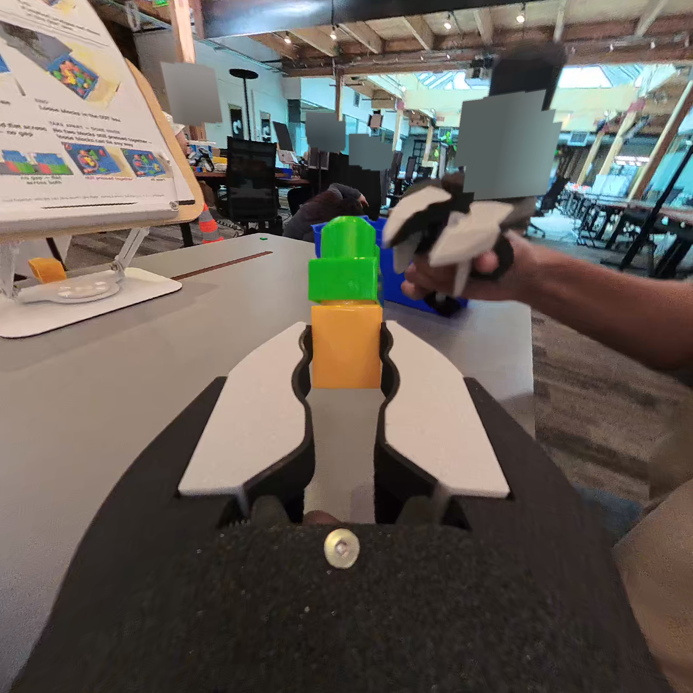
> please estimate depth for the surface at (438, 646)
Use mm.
39 millimeters
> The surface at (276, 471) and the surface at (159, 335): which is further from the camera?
The surface at (159, 335)
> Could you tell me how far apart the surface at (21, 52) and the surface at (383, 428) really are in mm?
563 millimeters
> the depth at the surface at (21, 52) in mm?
322 millimeters
